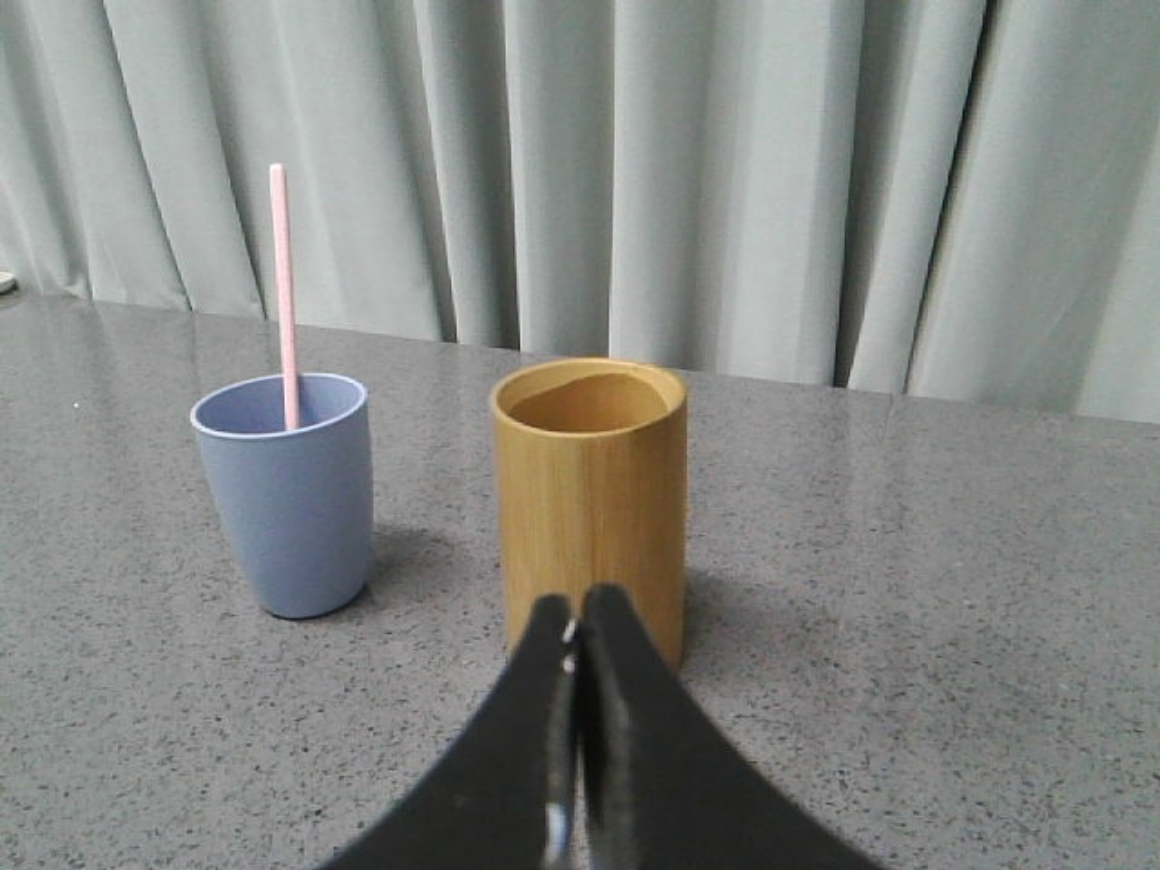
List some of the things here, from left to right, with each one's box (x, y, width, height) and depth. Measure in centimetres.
1. gray curtain: [0, 0, 1160, 420], 62.6 cm
2. blue cup: [190, 373, 183, 245], 40.5 cm
3. pink straw: [270, 163, 29, 267], 45.4 cm

